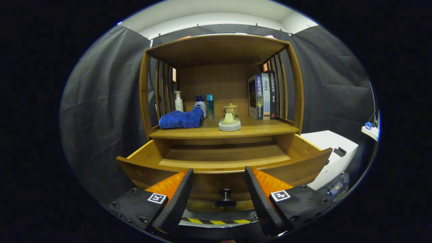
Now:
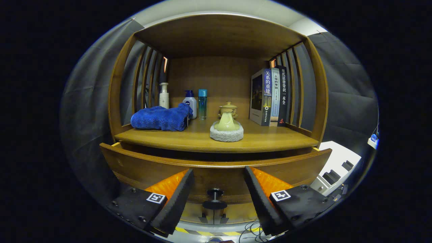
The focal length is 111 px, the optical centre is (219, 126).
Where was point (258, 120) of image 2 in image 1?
[254, 116]
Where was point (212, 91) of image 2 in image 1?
[217, 95]
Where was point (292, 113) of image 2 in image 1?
[280, 108]
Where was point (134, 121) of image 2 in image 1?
[162, 123]
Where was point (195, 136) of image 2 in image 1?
[209, 129]
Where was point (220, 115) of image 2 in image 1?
[225, 114]
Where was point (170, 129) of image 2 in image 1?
[190, 126]
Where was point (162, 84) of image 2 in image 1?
[176, 92]
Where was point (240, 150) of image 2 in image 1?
[238, 135]
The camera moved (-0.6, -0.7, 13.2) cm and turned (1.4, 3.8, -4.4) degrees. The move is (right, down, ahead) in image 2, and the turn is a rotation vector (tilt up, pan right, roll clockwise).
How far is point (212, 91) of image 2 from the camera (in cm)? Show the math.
In image 1: (217, 95)
Lens distortion: too large to triangulate
Estimated depth ≈ 52.3 cm
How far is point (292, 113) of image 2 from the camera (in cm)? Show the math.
In image 1: (280, 108)
Lens distortion: too large to triangulate
Estimated depth ≈ 33.8 cm
